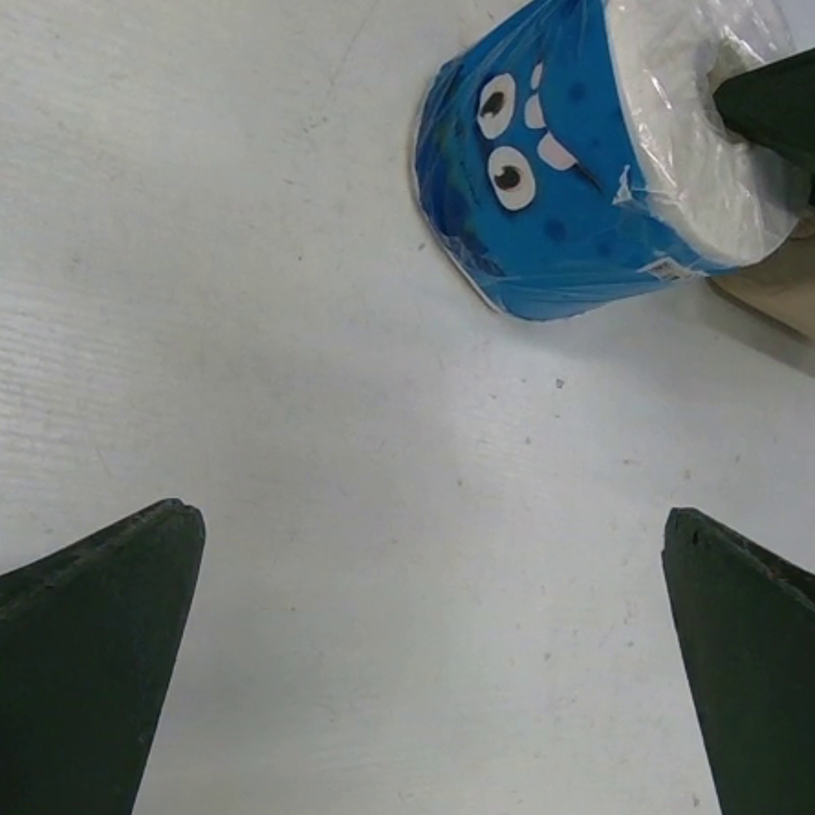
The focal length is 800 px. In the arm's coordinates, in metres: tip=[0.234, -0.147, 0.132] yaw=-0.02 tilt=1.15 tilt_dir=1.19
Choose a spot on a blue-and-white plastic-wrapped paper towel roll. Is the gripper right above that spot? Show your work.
Blue-and-white plastic-wrapped paper towel roll: at (597, 200)
Going straight down, the gripper lands at: (198, 526)
Gap right in the image ≈ 0.090 m
Gap up in the image ≈ 0.102 m
Image right, in the arm's axes = (cos(yaw), sin(yaw)) = (cos(-0.02), sin(-0.02)) = (1.000, -0.020)
Image up, in the arm's axes = (-sin(yaw), cos(yaw)) = (0.020, 1.000)
Move = gap right × image right + gap up × image up = 0.090 × (1.000, -0.020) + 0.102 × (0.020, 1.000) = (0.092, 0.100) m
Target = tip + move = (0.234, -0.147) + (0.092, 0.100) = (0.326, -0.047) m
Length of the move = √(0.092² + 0.100²) = 0.136 m
Lined up (within 0.02 m)? 0.136 ≥ 0.02, so no
